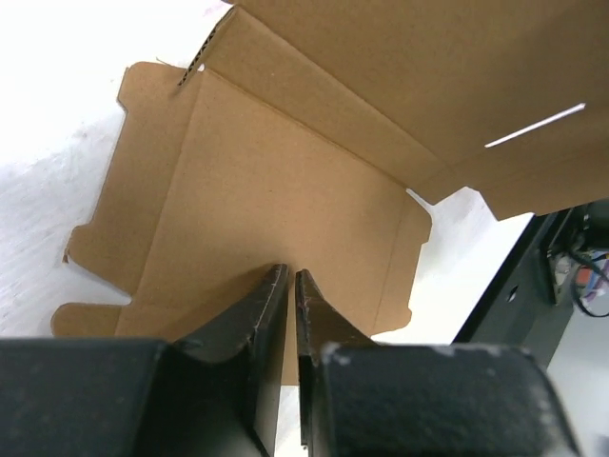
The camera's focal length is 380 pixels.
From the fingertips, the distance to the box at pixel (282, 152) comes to forty-nine millimetres.
